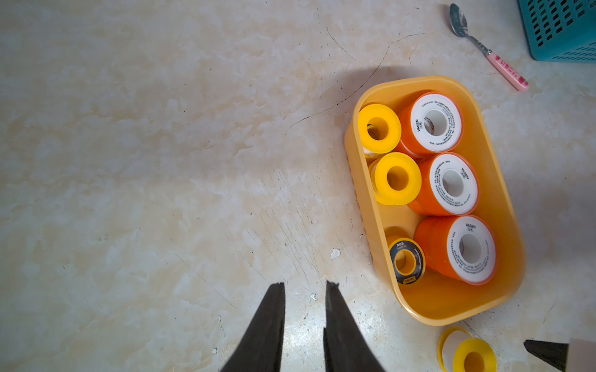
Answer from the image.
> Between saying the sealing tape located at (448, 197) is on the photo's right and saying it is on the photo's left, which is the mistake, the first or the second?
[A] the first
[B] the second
[B] the second
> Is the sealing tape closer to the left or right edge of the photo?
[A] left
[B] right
[B] right
